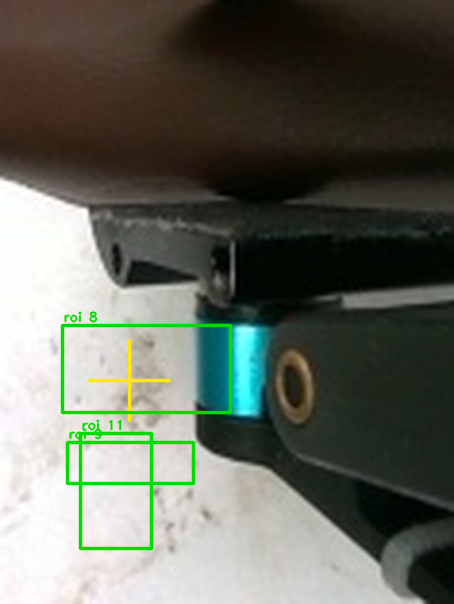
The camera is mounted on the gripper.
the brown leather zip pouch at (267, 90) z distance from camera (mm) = 91
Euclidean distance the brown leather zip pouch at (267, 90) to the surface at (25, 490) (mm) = 152
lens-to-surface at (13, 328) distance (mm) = 224
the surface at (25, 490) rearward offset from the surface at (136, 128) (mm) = 121
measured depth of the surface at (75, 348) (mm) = 213
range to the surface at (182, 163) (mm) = 96
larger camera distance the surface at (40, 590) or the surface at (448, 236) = surface at (40, 590)
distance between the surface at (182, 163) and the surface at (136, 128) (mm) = 7
